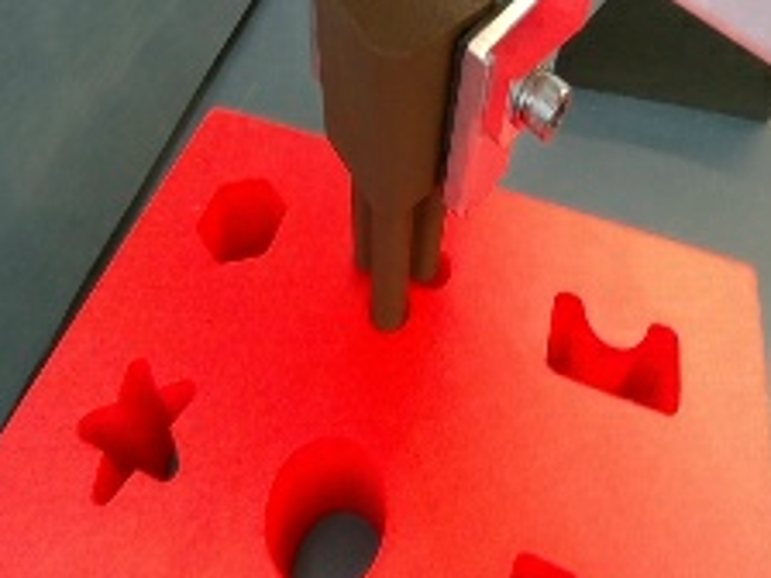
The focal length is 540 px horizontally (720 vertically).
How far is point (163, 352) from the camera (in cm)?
18.8
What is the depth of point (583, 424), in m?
0.167
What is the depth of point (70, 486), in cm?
16.5
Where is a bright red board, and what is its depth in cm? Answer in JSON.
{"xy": [614, 524], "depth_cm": 15.2}
